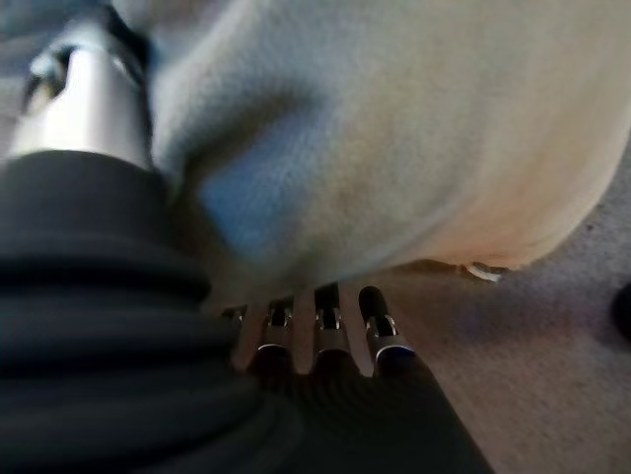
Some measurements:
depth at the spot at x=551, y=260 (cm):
26.2
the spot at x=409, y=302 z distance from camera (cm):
31.5
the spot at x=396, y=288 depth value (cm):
31.9
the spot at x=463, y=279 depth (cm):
29.3
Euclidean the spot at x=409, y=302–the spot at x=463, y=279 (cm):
5.5
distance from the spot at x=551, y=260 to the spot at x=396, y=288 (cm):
12.8
